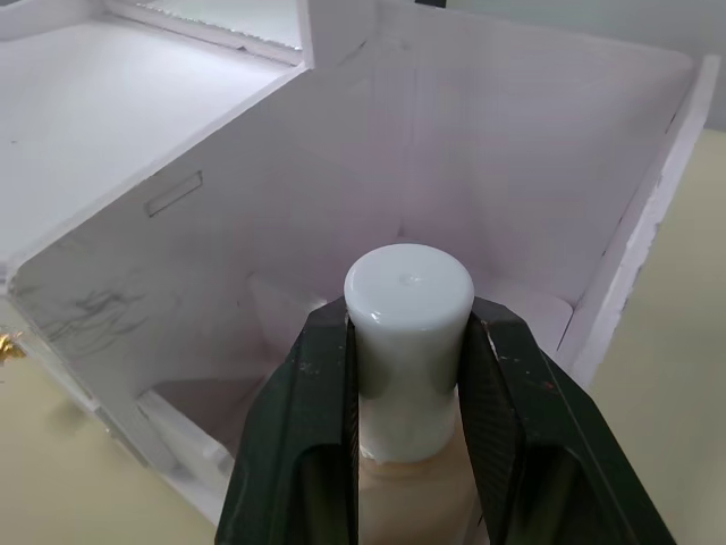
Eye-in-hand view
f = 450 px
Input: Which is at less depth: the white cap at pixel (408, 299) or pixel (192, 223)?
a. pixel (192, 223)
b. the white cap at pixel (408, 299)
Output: b
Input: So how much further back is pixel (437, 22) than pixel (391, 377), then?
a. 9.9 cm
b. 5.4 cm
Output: a
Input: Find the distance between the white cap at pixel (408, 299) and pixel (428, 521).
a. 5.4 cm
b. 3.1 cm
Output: a
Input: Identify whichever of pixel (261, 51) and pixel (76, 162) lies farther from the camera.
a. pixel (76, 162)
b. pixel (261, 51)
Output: b
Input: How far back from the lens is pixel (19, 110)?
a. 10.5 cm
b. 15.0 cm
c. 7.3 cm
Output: b
